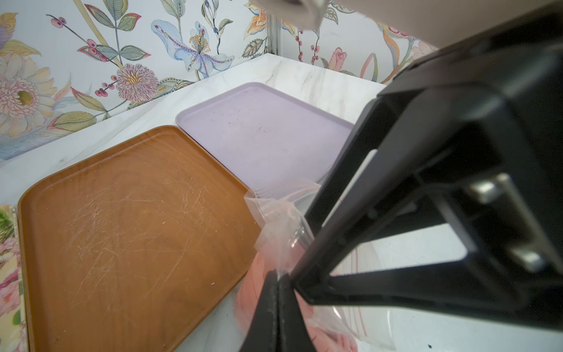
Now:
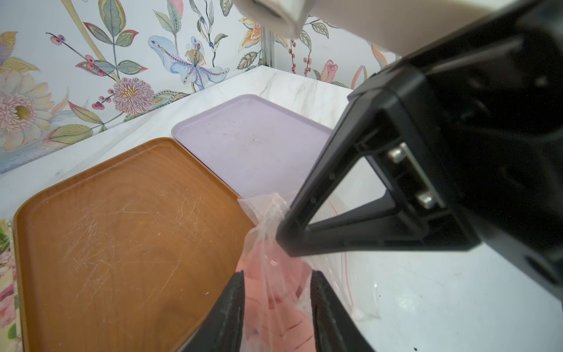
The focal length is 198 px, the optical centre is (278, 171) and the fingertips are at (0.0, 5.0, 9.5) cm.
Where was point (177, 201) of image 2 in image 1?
[182, 190]
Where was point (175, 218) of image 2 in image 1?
[180, 207]
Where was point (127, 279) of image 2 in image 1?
[132, 268]
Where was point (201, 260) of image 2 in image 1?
[207, 250]
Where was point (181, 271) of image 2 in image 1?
[186, 261]
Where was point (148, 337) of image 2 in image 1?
[153, 326]
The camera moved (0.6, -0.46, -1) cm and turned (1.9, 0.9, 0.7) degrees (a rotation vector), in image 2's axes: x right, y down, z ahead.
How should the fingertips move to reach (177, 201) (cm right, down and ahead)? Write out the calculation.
Match in image 1: (182, 190)
Lens distortion: small
With the camera's turn undone = (182, 190) rotated by (-1.9, -0.9, -0.7) degrees = (178, 198)
Disparity in y = 198 - 201 = -3 px, too small to triangulate
Depth: about 28.3 cm
Right of the camera: about -14.5 cm
Down from the camera: about 4.1 cm
From the fingertips = (right, down, depth) - fingertips = (-14.5, 4.1, 28.3) - (0.0, 5.0, 9.5) = (-14.5, -0.9, 18.8) cm
Is that point where the fingertips would close? no
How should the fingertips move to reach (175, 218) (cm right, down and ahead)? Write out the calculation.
Match in image 1: (180, 207)
Lens distortion: small
With the camera's turn undone = (180, 207) rotated by (-1.9, -0.9, -0.7) degrees = (176, 215)
Disparity in y = 215 - 218 = -3 px, too small to triangulate
Depth: about 26.4 cm
Right of the camera: about -13.8 cm
Down from the camera: about 5.9 cm
From the fingertips = (right, down, depth) - fingertips = (-13.8, 5.9, 26.4) - (0.0, 5.0, 9.5) = (-13.8, 0.9, 16.9) cm
Is that point where the fingertips would close? no
